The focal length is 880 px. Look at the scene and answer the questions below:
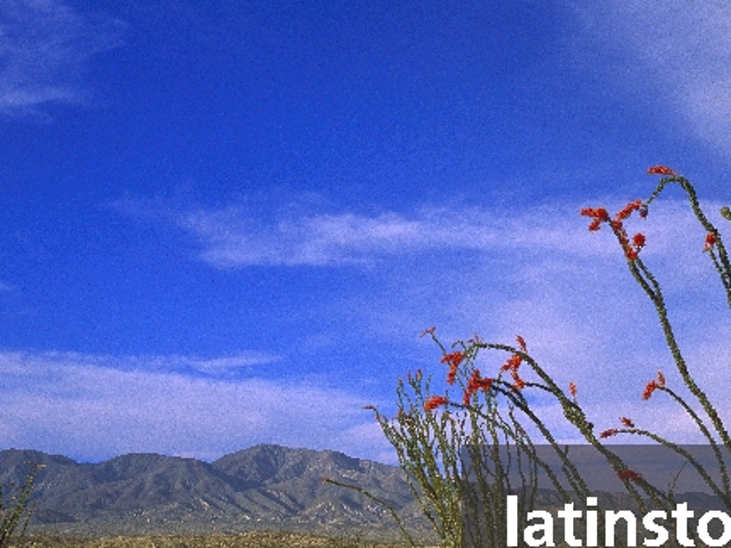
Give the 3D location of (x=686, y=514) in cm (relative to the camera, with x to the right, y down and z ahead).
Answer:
(226, 170, 601)

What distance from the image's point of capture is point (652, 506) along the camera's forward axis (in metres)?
7.60

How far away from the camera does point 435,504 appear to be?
10.5m

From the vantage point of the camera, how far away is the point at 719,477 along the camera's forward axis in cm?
682

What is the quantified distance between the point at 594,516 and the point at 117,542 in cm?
5514

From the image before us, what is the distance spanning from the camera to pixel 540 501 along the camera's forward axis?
11341 mm

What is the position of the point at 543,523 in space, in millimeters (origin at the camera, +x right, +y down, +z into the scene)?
(2178, 3058, 10463)

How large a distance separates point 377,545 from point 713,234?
49021 mm

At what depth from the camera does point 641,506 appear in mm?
6573

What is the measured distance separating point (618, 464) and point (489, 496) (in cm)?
386

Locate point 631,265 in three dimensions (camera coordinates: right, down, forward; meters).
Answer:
(2.00, -0.05, 6.56)

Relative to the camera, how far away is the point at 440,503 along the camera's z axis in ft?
34.1

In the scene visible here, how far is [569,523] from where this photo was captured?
310 inches

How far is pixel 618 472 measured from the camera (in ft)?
21.5

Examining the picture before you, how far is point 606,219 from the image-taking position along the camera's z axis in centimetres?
652
